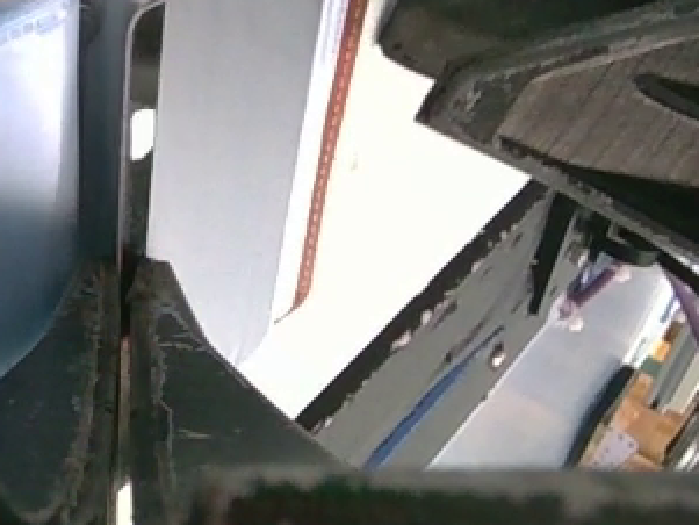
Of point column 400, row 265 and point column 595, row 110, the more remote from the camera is point column 400, row 265.
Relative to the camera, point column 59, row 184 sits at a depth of 12.5 cm.
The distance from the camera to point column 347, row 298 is 27.9 cm.
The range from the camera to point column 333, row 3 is 17.8 cm.
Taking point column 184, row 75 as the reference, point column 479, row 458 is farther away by 42.2 cm.
